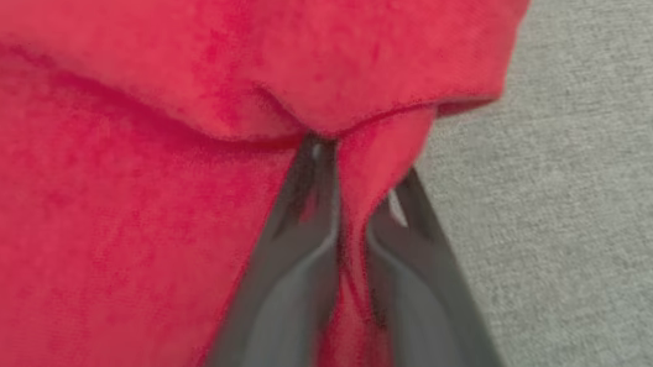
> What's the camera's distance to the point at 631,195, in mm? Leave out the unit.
167
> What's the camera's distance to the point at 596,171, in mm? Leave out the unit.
168
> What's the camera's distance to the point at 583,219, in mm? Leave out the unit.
163
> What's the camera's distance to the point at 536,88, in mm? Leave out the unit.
174
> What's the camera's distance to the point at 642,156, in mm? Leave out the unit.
171
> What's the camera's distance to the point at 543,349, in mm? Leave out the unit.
151
